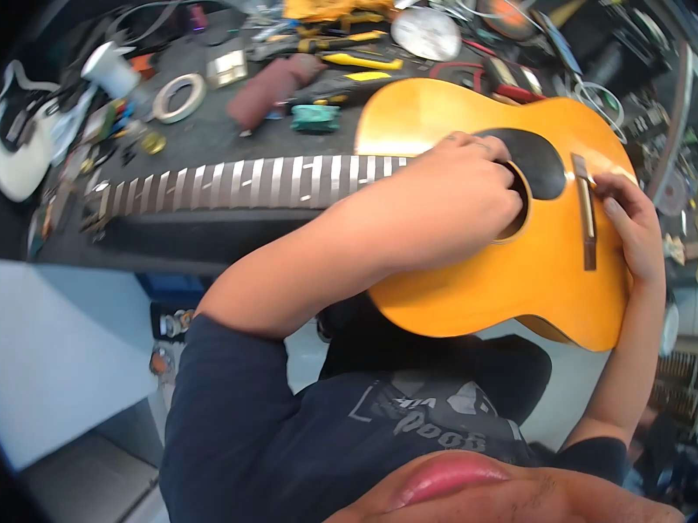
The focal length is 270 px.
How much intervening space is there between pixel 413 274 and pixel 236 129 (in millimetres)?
317

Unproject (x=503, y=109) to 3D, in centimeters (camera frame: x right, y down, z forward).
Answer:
(18.1, -18.2, 24.1)

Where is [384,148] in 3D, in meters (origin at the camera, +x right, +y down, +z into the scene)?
(0.033, -0.110, 0.242)

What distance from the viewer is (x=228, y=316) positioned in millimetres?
243

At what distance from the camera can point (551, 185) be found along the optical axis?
0.307 m

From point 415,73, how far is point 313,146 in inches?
8.36

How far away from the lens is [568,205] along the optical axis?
0.765ft

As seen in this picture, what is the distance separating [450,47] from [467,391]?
59.2cm

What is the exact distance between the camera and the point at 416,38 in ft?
1.088

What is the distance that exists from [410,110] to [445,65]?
0.752ft

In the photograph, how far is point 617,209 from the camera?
0.184 metres

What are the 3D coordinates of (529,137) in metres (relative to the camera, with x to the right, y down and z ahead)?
(0.246, -0.174, 0.278)

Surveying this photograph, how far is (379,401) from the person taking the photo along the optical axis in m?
0.269

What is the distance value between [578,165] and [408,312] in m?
0.291

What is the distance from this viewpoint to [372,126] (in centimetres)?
24.4

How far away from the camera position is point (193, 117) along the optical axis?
33.7 centimetres

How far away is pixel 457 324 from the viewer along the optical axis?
0.234 metres
